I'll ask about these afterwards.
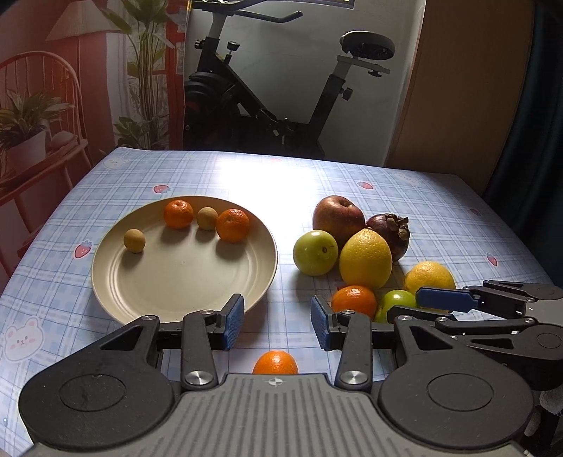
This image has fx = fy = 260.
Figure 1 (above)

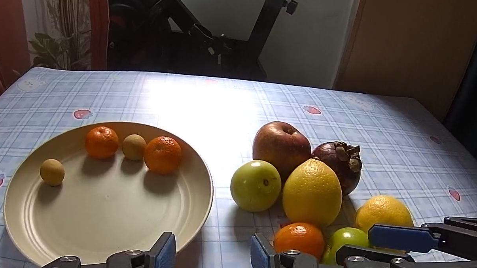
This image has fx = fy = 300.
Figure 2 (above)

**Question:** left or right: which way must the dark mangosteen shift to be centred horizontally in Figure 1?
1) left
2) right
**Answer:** 1

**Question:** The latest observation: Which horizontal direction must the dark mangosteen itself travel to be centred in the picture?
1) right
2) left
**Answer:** 2

